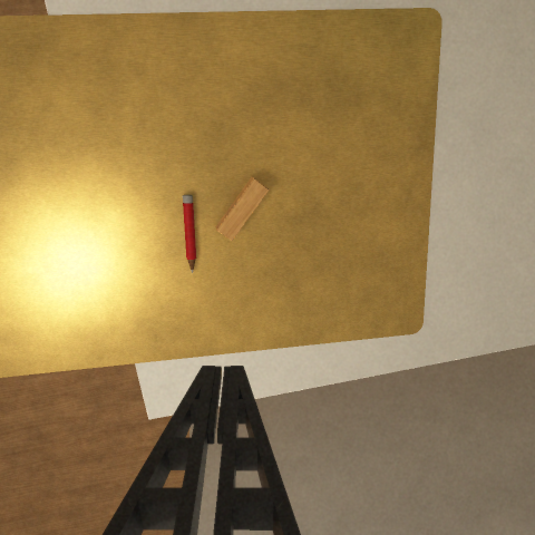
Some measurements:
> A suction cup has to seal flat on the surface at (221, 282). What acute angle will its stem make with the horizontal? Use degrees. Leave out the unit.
90
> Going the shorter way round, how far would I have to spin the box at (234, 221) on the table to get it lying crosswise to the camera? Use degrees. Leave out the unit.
53
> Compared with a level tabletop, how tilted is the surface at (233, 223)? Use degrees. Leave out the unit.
0
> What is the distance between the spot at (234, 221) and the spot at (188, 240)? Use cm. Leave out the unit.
5
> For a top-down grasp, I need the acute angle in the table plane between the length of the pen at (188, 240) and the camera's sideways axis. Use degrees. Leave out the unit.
89
